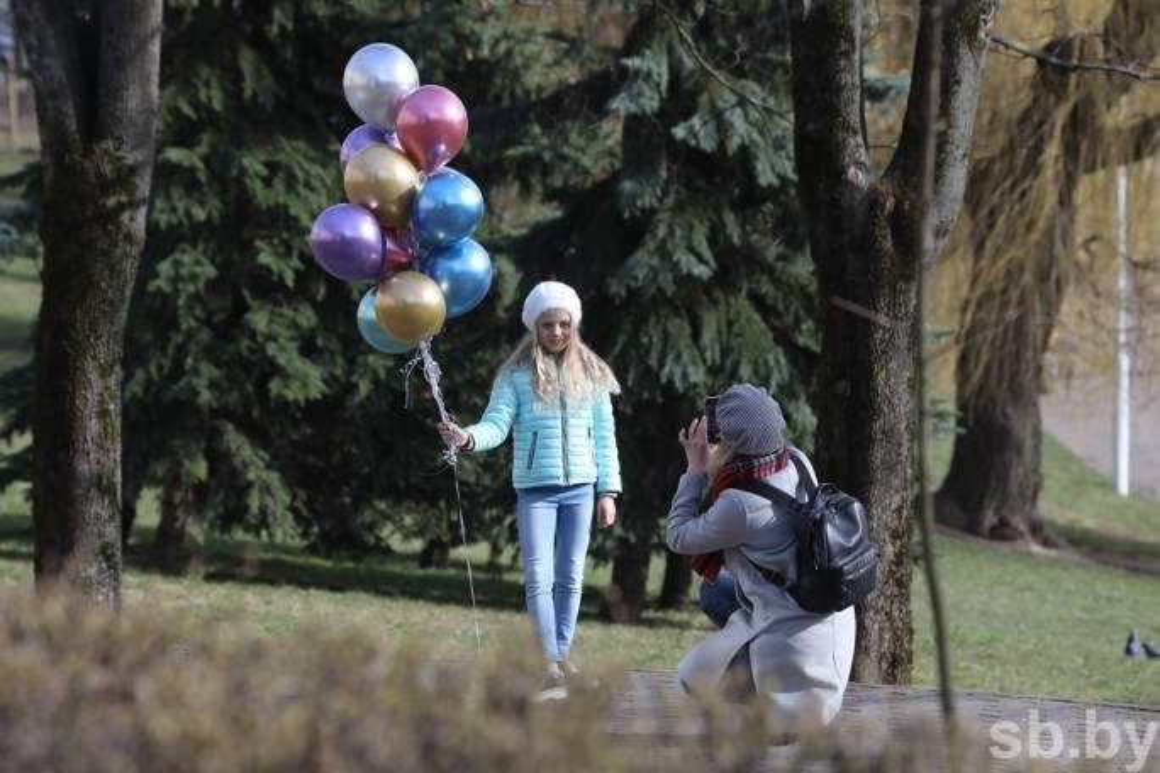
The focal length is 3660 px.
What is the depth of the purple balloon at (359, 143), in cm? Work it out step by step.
Opposite edges: (339, 162), (385, 134)
Actual size: about 26.0 cm
Size in the image = sqrt((385 - 339)^2 + (162 - 134)^2) = 54 px
Depth = focal length * actual size / size in the image = 3660 * 26.0 / 54 = 1762.2 cm
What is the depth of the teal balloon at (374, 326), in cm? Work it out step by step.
Opposite edges: (364, 294), (407, 354)
Actual size: about 34.5 cm
Size in the image = sqrt((407 - 364)^2 + (354 - 294)^2) = 74 px
Depth = focal length * actual size / size in the image = 3660 * 34.5 / 74 = 1706.4 cm
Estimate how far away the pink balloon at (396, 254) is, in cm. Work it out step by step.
Opposite edges: (385, 229), (383, 279)
Actual size: about 23.5 cm
Size in the image = sqrt((385 - 383)^2 + (279 - 229)^2) = 50 px
Depth = focal length * actual size / size in the image = 3660 * 23.5 / 50 = 1720.2 cm
